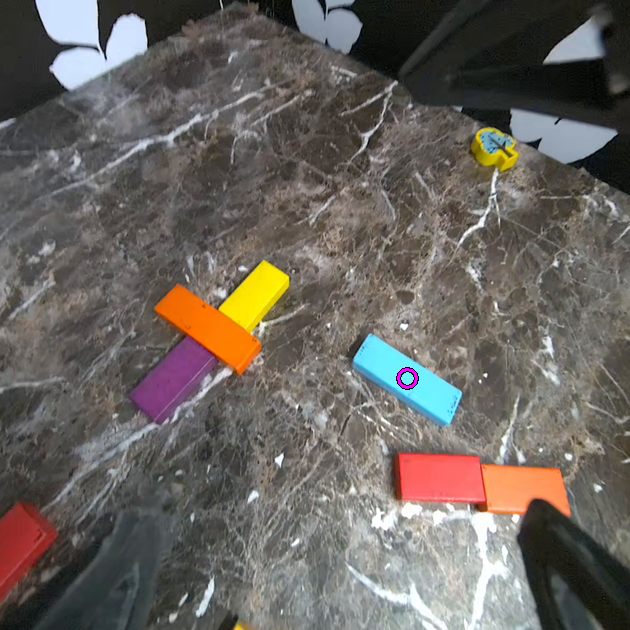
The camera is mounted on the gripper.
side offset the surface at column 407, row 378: right: 58 mm
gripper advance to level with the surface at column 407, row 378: 174 mm
